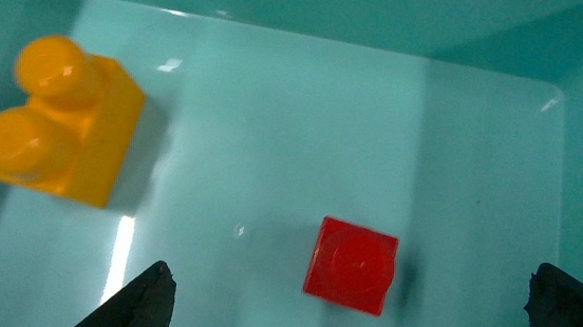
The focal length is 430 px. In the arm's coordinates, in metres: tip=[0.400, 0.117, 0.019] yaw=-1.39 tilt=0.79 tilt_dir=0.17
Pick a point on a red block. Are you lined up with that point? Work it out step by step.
Red block: pixel (352, 267)
Where the gripper would land if lowered vertically: (335, 269)
Gap right in the image ≈ 0.005 m
Gap up in the image ≈ 0.001 m
Image right, in the arm's axes = (cos(yaw), sin(yaw)) = (cos(-1.39), sin(-1.39)) = (0.180, -0.984)
Image up, in the arm's axes = (-sin(yaw), cos(yaw)) = (0.984, 0.180)
Move = gap right × image right + gap up × image up = 0.005 × (0.180, -0.984) + 0.001 × (0.984, 0.180) = (0.002, -0.005) m
Goal = tip + move = (0.400, 0.117) + (0.002, -0.005) = (0.402, 0.112) m
Length of the move = √(0.002² + (-0.005)²) = 0.005 m
Lined up (within 0.02 m)? 0.005 < 0.02, so yes
